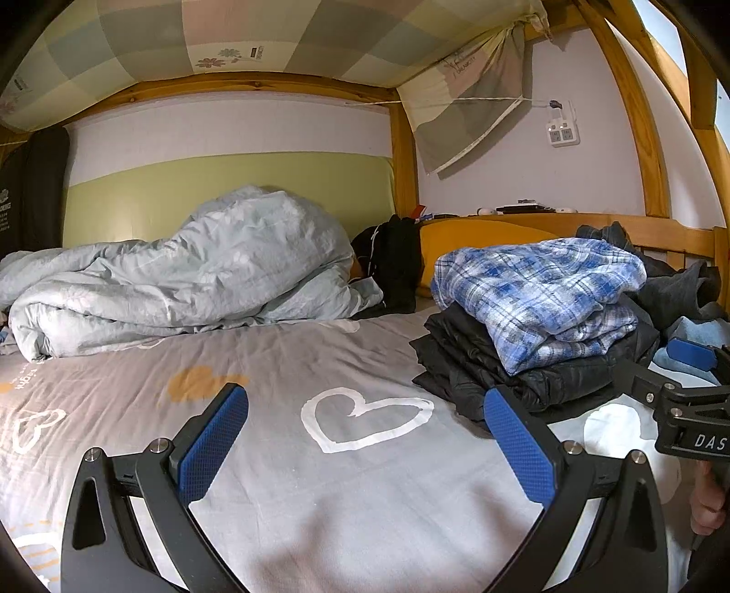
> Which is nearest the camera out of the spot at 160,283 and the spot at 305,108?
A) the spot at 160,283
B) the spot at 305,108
A)
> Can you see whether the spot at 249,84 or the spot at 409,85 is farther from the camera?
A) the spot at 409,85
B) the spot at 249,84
A)
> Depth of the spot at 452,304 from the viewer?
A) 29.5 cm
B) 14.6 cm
A)
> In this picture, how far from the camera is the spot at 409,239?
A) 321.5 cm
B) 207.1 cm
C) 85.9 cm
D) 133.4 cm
C)
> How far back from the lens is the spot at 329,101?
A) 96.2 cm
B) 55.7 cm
A)
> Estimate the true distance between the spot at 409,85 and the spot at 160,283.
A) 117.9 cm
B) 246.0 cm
A)
